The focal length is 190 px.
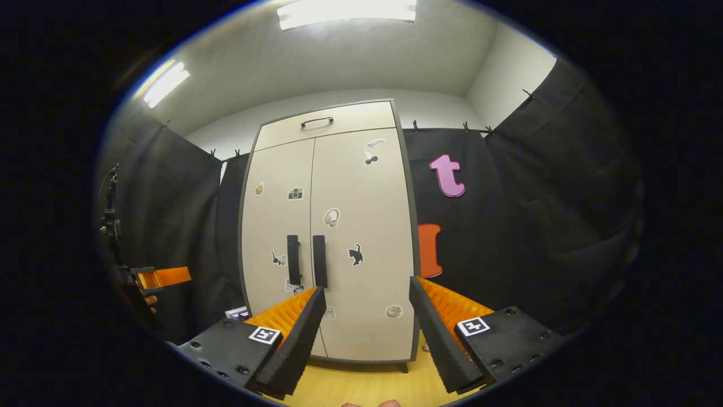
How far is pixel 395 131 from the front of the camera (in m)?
0.505

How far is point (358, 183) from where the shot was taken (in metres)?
0.476

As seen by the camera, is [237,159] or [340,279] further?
[237,159]

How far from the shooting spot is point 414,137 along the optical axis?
1.044m

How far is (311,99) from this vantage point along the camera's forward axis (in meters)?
1.839

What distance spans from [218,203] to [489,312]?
149.5 cm

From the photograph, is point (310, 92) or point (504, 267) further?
point (310, 92)

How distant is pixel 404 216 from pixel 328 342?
466mm

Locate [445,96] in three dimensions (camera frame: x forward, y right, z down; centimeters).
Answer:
(176.9, 110.0, -166.3)

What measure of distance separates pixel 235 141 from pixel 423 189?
2.246m

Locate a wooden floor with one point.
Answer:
[373, 384]

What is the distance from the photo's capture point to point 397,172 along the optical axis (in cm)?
46.5

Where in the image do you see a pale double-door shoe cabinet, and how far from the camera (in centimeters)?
(333, 237), 44.9 centimeters

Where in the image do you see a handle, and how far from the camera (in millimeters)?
(330,119), 547 millimeters

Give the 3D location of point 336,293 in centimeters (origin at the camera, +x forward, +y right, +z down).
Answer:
(41.2, -6.7, 24.6)

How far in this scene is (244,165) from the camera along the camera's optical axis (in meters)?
1.075

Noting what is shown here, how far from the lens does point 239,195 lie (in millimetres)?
1016

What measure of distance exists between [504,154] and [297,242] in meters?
1.199

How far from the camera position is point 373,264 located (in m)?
0.416
